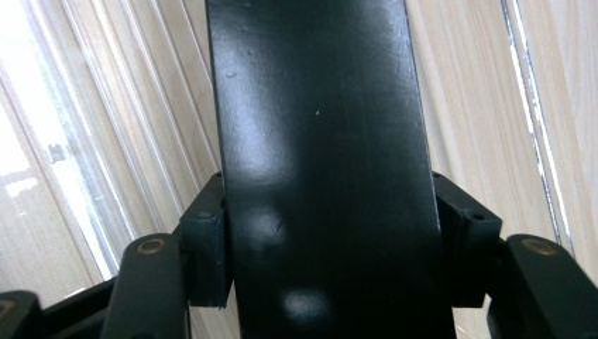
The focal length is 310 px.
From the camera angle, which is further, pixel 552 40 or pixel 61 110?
pixel 552 40

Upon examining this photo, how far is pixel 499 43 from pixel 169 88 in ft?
0.644

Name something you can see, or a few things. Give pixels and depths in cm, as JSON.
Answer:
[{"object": "black box", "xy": [318, 141], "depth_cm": 7.5}]

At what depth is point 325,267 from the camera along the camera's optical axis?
0.238 feet

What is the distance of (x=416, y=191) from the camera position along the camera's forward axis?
0.245ft

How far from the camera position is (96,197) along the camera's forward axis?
4.97 inches

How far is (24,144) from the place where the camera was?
0.389ft

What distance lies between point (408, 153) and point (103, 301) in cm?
7.7

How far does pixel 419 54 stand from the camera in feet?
0.562

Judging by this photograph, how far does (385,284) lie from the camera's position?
72 millimetres

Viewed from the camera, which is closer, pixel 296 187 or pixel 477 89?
pixel 296 187

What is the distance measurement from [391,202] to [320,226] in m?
0.018

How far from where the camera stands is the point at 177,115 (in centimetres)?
13.5

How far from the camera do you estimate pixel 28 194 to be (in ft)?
0.392

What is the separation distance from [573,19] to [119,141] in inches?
11.43

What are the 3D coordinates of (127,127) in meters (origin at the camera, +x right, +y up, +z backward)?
(-0.072, 0.018, -0.129)

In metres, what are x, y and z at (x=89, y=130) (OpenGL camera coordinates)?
(-0.085, 0.016, -0.125)

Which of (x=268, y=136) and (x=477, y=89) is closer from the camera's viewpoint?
(x=268, y=136)
